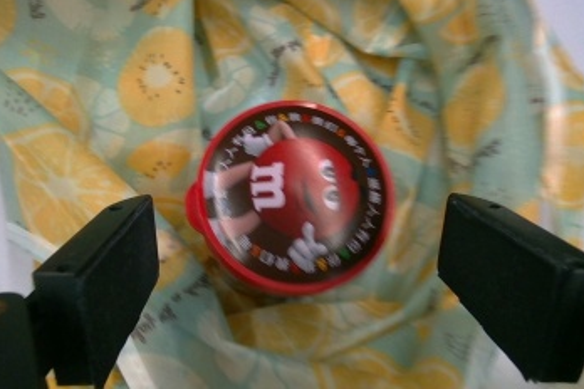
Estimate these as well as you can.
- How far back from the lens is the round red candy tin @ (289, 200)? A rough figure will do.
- About 12 cm.
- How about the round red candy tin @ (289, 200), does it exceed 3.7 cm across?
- Yes.
